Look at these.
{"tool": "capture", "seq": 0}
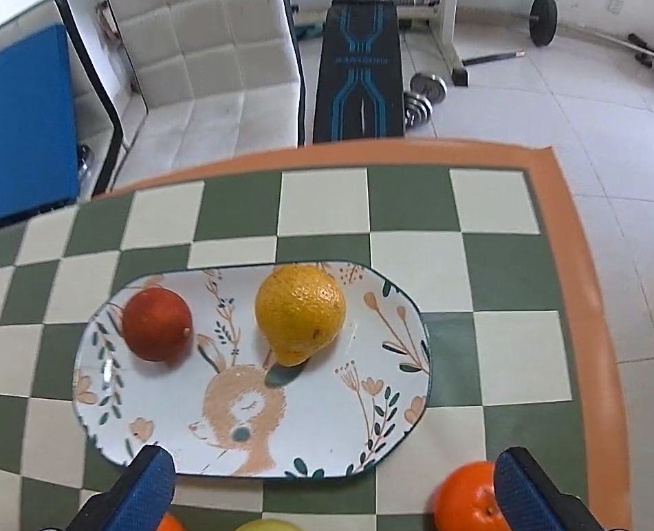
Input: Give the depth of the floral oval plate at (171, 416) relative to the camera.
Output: About 293mm
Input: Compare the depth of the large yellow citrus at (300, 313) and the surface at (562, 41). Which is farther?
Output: The surface at (562, 41)
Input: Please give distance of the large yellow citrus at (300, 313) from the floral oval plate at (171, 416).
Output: About 133mm
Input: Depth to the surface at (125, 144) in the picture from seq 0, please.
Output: About 961mm
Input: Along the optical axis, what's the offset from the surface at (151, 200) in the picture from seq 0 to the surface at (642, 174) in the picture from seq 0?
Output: About 914mm
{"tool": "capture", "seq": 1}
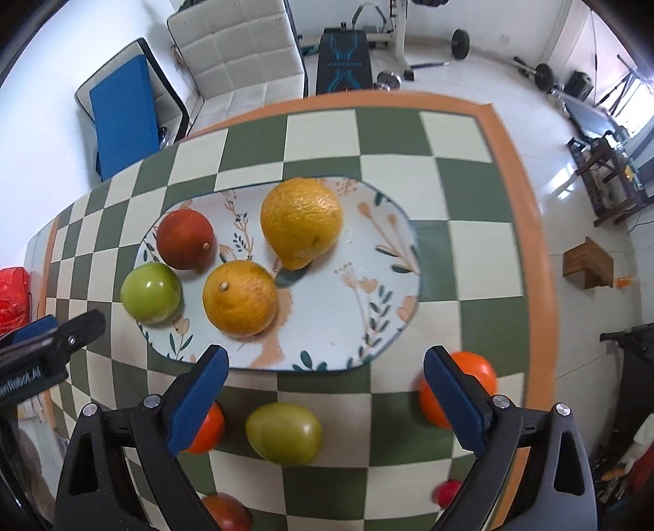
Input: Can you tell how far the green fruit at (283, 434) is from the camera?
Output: About 153mm
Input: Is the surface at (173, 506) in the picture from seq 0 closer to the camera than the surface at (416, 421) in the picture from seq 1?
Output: No
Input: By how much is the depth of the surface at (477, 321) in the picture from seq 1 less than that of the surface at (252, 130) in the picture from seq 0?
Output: 707mm
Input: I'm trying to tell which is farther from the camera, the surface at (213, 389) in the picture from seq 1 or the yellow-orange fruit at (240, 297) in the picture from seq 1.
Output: The yellow-orange fruit at (240, 297) in the picture from seq 1
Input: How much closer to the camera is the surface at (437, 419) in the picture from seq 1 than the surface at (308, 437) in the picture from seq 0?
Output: 123mm
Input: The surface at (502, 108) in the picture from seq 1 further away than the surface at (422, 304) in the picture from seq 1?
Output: Yes
